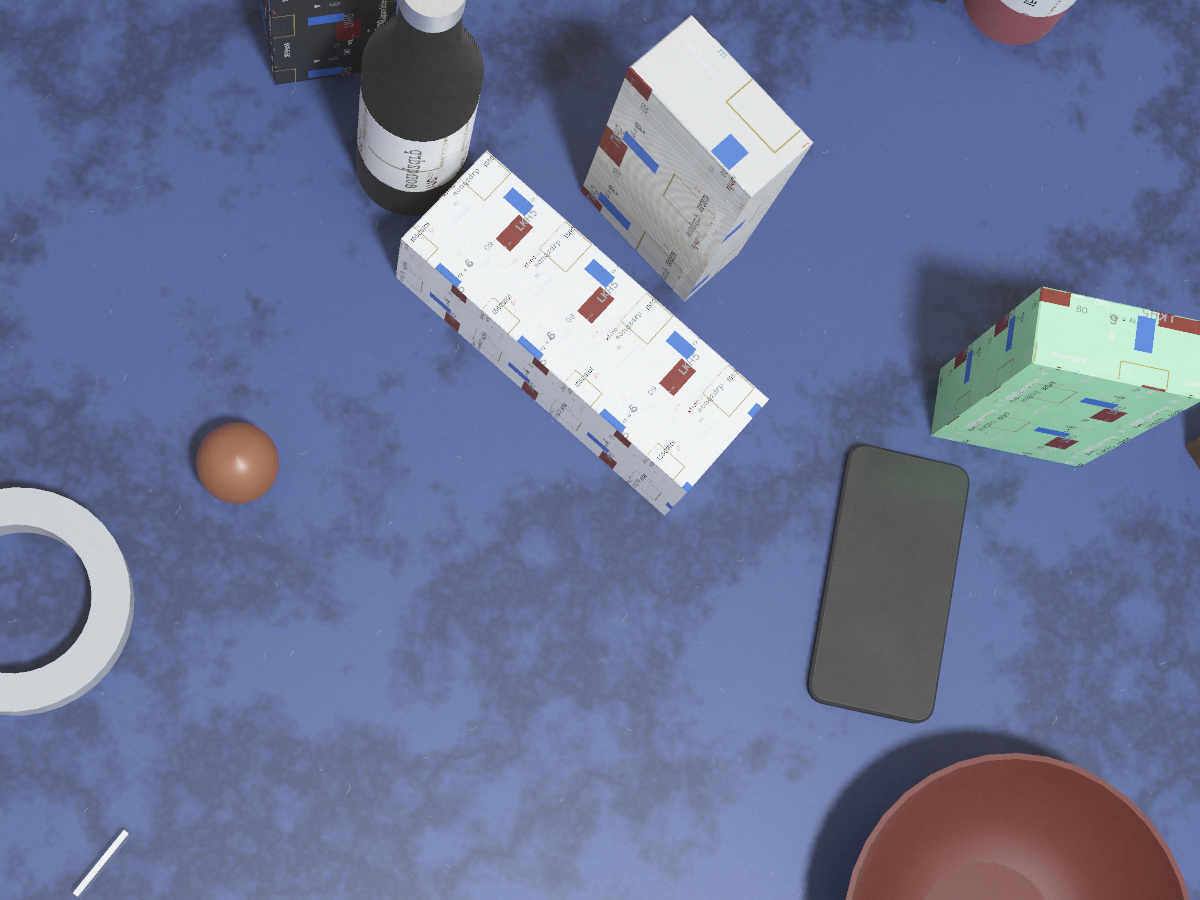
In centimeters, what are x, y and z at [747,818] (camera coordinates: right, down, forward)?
(7.9, 19.6, 107.2)

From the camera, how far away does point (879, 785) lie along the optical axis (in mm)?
1086

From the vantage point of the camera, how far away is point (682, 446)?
3.402 ft

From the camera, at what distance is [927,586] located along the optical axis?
110.4 cm

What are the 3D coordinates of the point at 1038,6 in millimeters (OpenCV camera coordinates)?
(248, -251, 1137)

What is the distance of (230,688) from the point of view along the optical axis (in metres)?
1.049

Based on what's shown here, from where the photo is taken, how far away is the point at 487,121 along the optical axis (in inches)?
44.63

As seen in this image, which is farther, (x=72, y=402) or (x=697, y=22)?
(x=72, y=402)

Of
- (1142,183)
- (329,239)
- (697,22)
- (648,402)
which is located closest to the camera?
(697,22)

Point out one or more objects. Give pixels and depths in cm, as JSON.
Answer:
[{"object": "phone", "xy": [888, 584], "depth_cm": 110.1}]

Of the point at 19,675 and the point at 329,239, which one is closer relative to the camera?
the point at 19,675

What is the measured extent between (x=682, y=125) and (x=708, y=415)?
162mm

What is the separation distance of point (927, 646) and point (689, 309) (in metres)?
0.228

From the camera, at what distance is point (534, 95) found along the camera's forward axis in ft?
3.743

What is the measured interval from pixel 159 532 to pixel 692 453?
28.4 cm

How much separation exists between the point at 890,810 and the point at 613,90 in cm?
43.1

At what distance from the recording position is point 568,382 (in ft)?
3.398

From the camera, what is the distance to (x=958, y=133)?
3.846 ft
